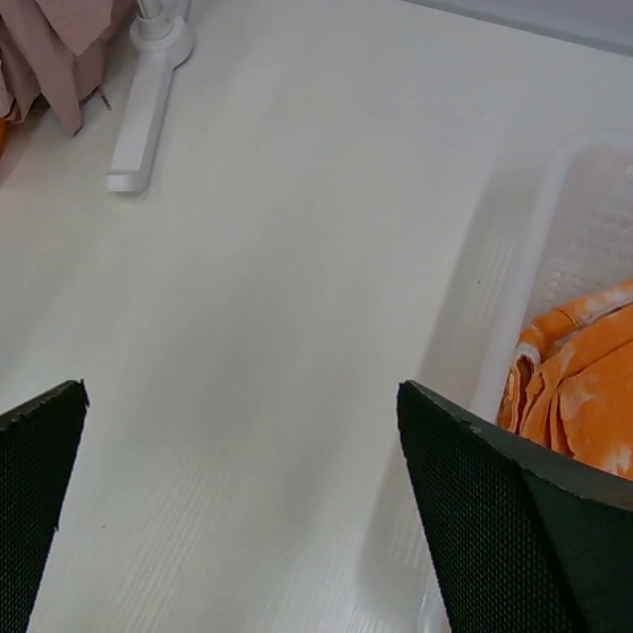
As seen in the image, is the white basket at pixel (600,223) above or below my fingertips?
Above
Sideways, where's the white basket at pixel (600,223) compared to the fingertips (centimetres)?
Right 25.5 centimetres
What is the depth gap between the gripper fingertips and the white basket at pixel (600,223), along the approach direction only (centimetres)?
20.7 centimetres
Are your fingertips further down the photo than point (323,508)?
No
